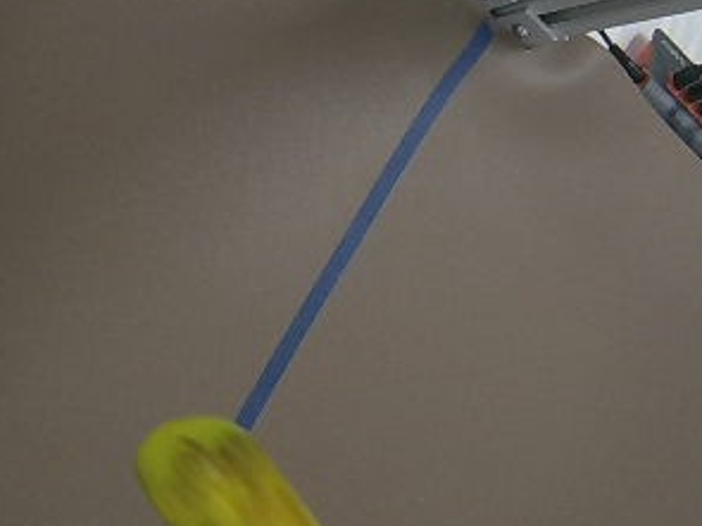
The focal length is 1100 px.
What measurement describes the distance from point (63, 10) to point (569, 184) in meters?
0.300

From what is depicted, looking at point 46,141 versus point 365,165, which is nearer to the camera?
point 46,141

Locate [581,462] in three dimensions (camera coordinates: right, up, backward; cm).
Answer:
(13.0, -11.4, -64.5)

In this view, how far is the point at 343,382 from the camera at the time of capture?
56.3 centimetres

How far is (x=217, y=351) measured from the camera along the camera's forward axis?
0.527m

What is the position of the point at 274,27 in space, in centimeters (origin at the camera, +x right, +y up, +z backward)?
(-3.7, 11.5, -53.4)

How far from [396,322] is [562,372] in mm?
116

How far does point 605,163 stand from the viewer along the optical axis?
0.645 m

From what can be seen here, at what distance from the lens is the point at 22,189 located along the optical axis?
475 millimetres

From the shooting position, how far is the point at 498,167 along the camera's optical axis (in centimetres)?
60.7

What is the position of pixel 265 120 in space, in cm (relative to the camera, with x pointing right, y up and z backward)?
(-4.2, 6.9, -53.4)

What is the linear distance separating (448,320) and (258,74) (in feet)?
0.549

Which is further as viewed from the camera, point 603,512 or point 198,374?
point 603,512

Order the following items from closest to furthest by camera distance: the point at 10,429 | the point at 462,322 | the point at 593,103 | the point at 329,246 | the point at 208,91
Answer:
the point at 10,429 < the point at 208,91 < the point at 329,246 < the point at 462,322 < the point at 593,103

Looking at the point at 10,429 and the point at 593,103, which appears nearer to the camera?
the point at 10,429

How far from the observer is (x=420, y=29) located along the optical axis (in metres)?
0.576

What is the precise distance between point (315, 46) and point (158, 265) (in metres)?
0.135

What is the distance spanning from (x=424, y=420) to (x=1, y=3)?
11.78 inches

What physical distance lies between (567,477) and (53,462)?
0.299 m

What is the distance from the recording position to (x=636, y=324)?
0.662 m

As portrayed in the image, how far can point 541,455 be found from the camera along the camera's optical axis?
0.630 meters

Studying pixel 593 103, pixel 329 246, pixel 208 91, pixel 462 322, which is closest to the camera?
pixel 208 91

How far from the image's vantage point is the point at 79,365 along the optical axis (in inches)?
19.35
